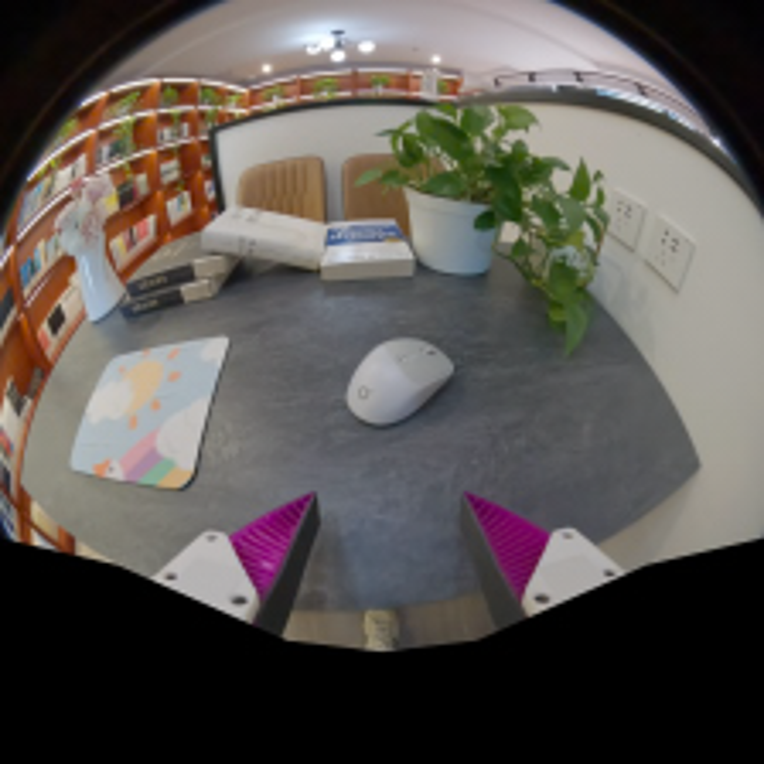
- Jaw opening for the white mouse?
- 2.4 inches
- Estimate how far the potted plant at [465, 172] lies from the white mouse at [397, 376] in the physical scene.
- 10.2 inches
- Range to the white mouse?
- 9.8 inches
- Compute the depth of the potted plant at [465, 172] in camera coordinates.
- 10.9 inches
